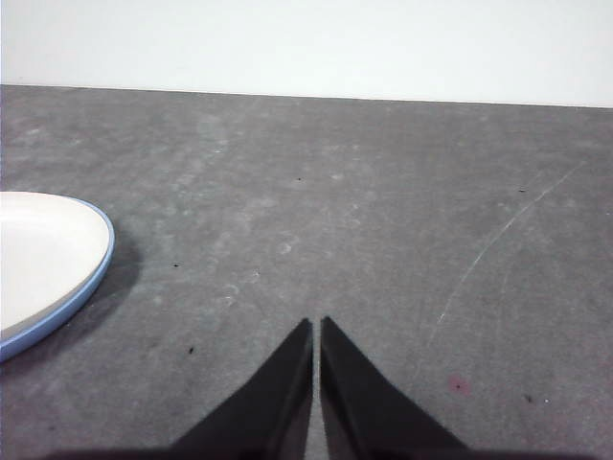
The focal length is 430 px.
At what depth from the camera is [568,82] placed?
63.9cm

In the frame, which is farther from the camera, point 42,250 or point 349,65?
point 349,65

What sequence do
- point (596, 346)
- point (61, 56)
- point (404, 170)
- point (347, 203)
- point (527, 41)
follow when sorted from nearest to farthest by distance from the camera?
point (596, 346) < point (347, 203) < point (404, 170) < point (527, 41) < point (61, 56)

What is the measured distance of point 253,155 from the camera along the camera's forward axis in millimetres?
512

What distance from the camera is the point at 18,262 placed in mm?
330

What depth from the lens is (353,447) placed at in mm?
75

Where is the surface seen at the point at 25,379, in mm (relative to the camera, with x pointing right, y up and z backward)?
(-166, -86, -248)

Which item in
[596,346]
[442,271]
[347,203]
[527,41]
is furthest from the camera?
[527,41]

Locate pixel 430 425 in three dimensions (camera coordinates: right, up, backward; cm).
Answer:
(1.9, -3.3, -7.2)

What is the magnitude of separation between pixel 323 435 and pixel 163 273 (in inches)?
6.89

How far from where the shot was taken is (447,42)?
630 mm

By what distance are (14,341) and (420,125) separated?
20.35 inches

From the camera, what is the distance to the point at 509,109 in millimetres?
652

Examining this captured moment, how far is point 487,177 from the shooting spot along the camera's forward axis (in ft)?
1.524

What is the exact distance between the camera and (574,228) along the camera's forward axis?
15.08 inches

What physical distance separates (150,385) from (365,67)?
1.845 ft

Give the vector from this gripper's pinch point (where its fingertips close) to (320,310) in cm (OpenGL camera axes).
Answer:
(0.3, -2.7, -17.2)

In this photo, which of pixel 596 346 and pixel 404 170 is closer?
pixel 596 346

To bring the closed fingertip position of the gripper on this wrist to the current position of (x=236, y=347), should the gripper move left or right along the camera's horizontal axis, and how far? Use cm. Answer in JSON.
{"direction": "left", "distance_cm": 4.9}

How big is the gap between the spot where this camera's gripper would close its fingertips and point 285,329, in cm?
16.3

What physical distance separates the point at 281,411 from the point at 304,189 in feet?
1.227

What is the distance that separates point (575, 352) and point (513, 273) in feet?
0.250

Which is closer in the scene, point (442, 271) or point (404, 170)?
point (442, 271)

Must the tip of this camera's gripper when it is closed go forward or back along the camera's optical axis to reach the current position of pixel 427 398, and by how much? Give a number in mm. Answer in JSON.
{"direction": "forward", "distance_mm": 116}

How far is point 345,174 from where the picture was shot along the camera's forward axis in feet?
1.544

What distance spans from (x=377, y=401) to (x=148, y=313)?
0.811 ft

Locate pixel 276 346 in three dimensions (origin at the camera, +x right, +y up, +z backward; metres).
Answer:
(-0.024, -0.073, -0.269)
